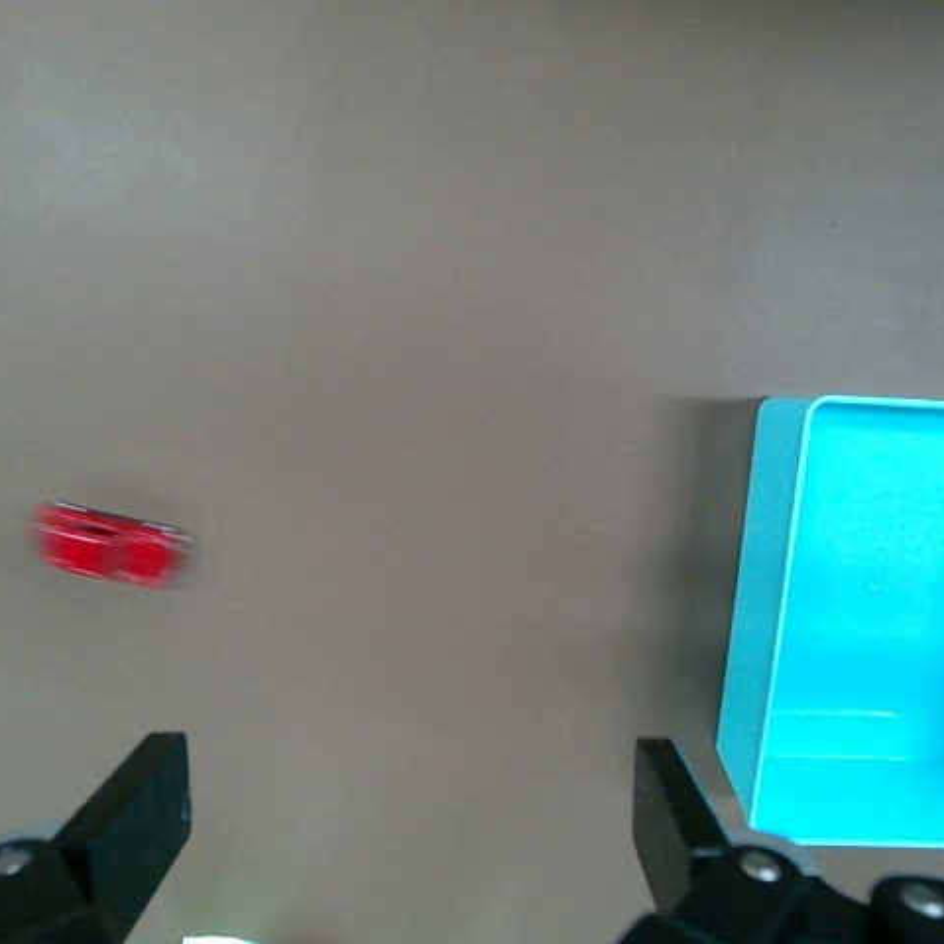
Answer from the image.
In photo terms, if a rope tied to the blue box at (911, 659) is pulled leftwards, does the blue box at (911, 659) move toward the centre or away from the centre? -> toward the centre
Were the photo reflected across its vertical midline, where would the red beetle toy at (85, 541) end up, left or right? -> right
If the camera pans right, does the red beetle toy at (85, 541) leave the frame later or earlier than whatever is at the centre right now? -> earlier
